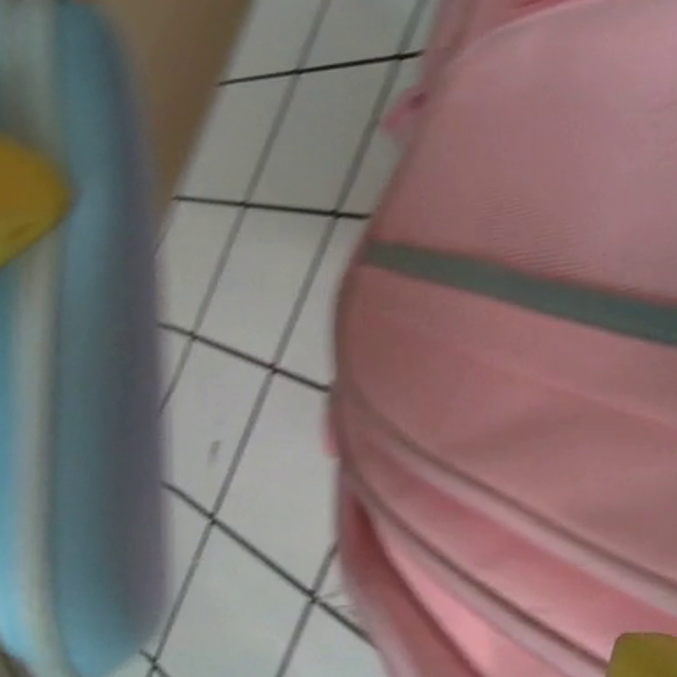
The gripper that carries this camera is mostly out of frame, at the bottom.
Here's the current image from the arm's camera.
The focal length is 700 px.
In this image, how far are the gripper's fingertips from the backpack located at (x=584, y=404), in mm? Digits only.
110

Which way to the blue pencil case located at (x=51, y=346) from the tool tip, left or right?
left

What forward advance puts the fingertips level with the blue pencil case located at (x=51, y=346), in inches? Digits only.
3.0

